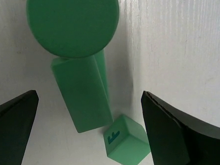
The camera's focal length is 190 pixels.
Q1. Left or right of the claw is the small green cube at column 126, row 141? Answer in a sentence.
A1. For alignment with the small green cube at column 126, row 141, the direction of travel is right.

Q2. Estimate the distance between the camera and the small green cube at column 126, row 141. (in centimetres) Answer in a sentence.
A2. In camera coordinates, the small green cube at column 126, row 141 has a depth of 15.9 centimeters.

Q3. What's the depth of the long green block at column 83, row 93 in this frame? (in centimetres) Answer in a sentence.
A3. In camera coordinates, the long green block at column 83, row 93 has a depth of 13.7 centimeters.

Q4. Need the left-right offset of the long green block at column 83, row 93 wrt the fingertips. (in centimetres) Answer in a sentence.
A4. Lining my fingers up with the long green block at column 83, row 93 takes a sideways move of 0.4 centimeters to the left.

